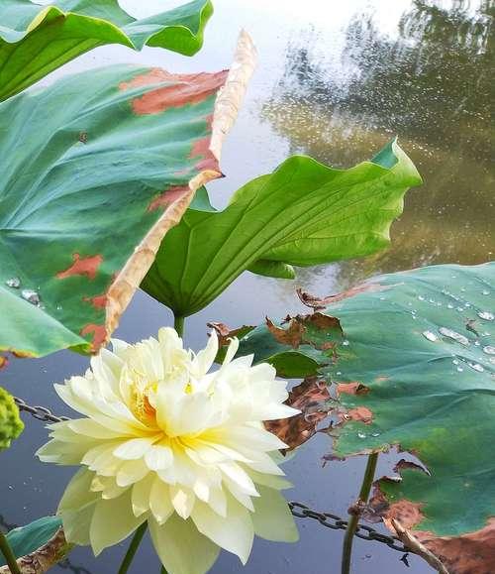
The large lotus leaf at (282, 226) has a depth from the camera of 1.24 m.
